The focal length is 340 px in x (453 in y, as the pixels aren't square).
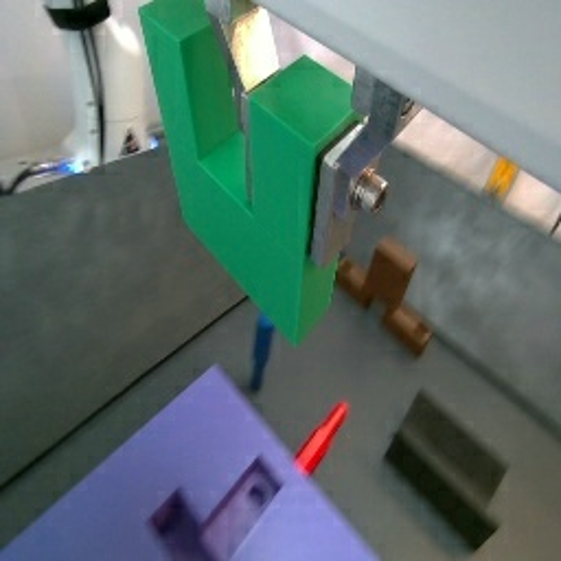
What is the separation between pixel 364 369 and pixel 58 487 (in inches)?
15.93

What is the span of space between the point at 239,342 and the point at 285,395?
0.093 metres

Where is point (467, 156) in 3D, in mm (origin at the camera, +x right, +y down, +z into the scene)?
(371, -181, 651)

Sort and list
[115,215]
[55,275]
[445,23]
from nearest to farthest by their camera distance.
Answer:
[445,23] < [55,275] < [115,215]

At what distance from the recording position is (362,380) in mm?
508

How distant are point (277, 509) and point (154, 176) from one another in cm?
35.1

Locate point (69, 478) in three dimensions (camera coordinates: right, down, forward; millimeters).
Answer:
(-218, 156, 361)

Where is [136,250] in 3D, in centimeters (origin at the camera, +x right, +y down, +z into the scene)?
(-18.0, -3.2, 45.0)

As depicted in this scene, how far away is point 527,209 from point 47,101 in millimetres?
957

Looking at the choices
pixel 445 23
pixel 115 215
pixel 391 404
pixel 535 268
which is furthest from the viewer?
pixel 535 268

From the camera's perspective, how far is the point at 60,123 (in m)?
0.756

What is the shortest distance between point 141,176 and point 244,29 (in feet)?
1.259

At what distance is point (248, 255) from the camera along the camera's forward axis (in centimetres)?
17.2

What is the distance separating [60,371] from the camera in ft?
1.254

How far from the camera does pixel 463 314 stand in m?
0.579

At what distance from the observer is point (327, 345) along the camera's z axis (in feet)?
1.762

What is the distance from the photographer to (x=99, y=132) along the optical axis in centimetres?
55.4

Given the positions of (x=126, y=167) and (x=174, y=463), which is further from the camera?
(x=126, y=167)

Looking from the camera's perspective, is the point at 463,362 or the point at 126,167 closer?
the point at 126,167

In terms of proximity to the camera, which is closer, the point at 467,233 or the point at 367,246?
the point at 467,233

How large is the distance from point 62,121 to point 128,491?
2.279 feet

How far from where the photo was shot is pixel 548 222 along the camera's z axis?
1.931ft

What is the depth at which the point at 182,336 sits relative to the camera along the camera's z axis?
0.487m
